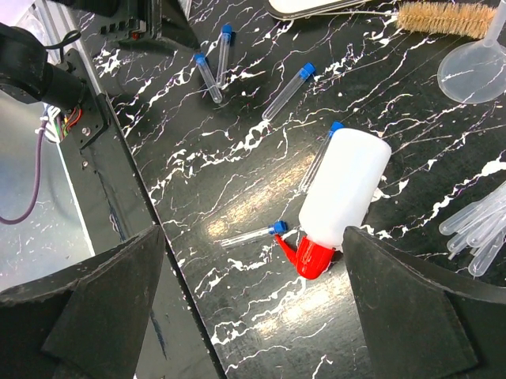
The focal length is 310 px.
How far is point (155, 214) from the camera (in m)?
0.443
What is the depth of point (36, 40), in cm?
44.6
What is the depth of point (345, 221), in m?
0.283
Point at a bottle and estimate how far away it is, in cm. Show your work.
Location: (356, 159)
Edge pixels: (296, 268), (372, 135)
Span in the image = √((372 - 296)² + (268 - 135)²) = 153 px
Actual span ≈ 14.5 cm
Distance from the camera = focal length · actual span / span in the image = 310 · 14.5 / 153 = 29.4 cm
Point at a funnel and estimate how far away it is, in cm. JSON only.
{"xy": [471, 73], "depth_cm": 30.2}
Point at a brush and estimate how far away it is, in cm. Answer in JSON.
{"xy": [470, 20], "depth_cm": 28.9}
